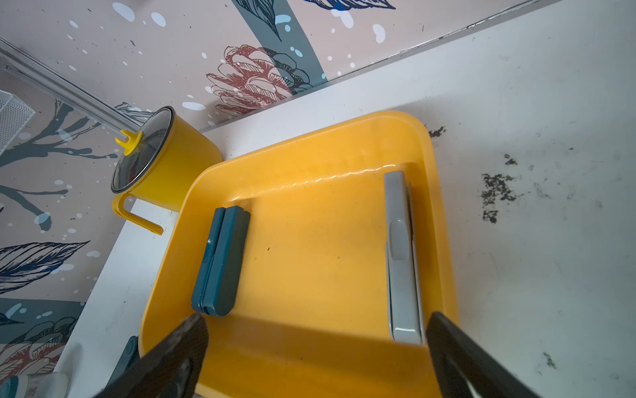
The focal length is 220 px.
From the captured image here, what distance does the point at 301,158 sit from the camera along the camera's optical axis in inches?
11.70

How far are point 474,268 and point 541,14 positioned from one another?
0.287 metres

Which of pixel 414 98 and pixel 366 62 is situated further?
pixel 366 62

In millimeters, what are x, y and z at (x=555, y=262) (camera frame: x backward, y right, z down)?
(-171, 184, 48)

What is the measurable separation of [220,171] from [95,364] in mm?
434

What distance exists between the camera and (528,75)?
0.236m

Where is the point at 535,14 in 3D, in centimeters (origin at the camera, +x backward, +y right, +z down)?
(-25.9, 25.6, -19.8)

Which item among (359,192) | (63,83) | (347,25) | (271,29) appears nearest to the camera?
(359,192)

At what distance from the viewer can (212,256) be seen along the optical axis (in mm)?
325

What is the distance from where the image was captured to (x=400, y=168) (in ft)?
0.844

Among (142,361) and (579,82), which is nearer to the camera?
(142,361)

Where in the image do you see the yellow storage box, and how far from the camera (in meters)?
(309,138), 0.266 meters

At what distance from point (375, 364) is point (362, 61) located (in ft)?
1.364

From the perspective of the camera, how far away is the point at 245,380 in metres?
0.213

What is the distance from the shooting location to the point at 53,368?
52.9 cm

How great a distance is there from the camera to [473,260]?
0.197 metres

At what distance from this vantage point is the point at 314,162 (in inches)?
11.69

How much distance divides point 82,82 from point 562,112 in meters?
0.924
